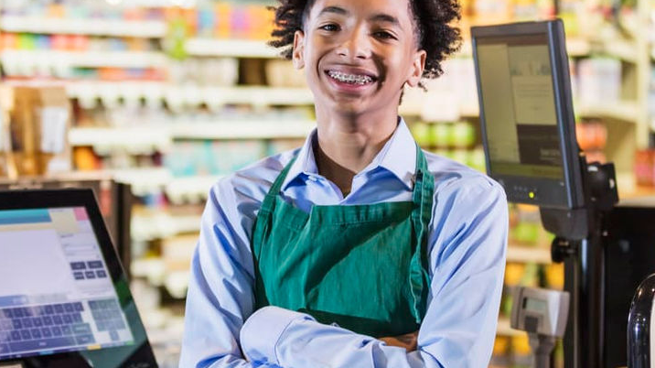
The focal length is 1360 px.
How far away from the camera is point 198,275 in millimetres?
2035

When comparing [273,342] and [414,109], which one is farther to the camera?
[414,109]

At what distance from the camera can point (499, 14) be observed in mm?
7459

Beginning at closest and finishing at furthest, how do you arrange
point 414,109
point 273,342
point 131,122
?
point 273,342, point 414,109, point 131,122

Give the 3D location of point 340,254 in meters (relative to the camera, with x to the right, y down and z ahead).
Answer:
(0.02, 0.10, 1.94)

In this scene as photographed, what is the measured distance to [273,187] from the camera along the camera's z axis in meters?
2.02

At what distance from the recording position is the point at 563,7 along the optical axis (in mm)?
7600

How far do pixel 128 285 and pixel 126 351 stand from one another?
0.18 meters

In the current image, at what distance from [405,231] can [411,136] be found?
6.8 inches

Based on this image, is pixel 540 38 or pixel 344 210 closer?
pixel 344 210

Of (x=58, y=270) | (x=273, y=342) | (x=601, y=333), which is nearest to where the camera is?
(x=273, y=342)

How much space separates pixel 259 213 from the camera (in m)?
2.01

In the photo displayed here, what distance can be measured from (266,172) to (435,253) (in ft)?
0.98

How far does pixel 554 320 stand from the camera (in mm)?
2888

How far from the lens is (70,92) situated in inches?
343

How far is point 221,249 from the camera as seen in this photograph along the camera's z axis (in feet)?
6.59

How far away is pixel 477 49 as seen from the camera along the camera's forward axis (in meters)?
3.03

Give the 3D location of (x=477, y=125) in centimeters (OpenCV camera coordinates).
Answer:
(81, -31, 740)

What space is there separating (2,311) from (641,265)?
1534 mm

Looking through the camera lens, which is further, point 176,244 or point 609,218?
point 176,244

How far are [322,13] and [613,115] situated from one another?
6.20m

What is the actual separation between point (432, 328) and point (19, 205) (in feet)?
3.05

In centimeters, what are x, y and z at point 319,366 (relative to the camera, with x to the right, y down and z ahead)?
(-1, 24, 182)
